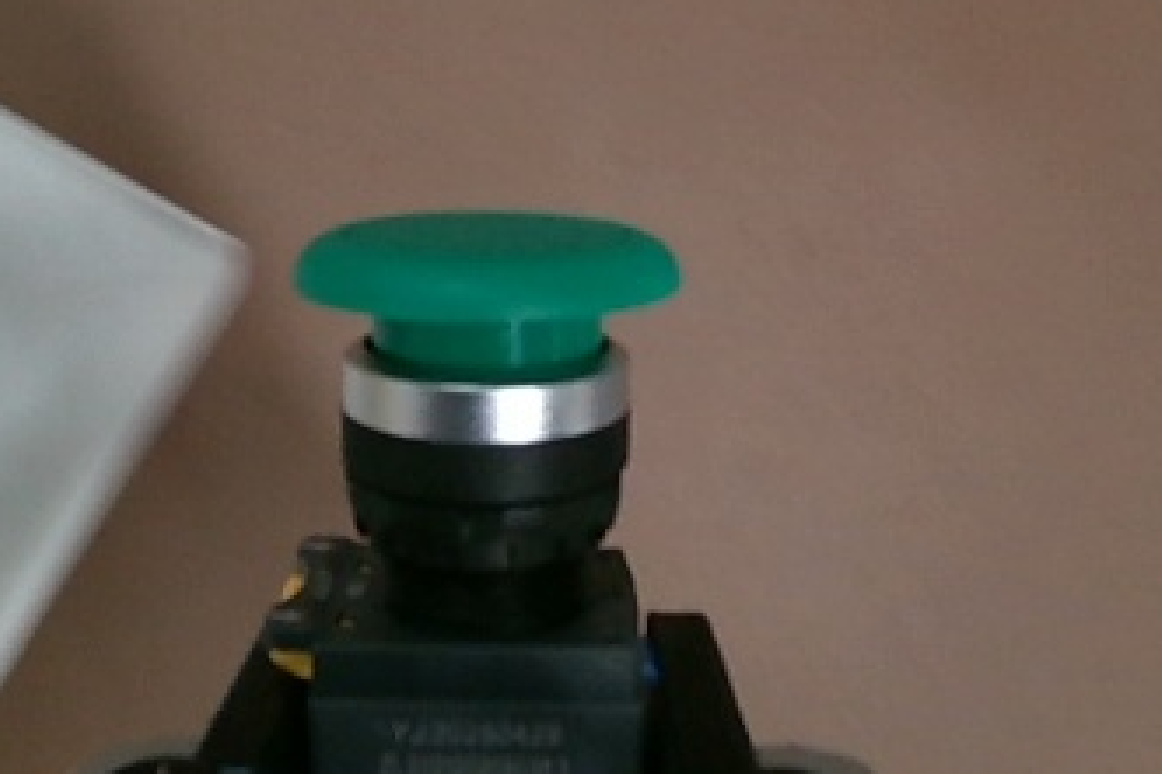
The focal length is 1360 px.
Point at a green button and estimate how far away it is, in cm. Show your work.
Location: (477, 295)
Opposite edges: (306, 295), (670, 295)
Span in the image = 670 - 306 = 364 px
Real span: about 3.7 cm
Distance = focal length * real span / span in the image = 1360 * 3.7 / 364 = 13.8 cm
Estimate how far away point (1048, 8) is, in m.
0.443
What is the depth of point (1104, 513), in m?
0.439
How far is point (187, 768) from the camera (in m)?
0.122
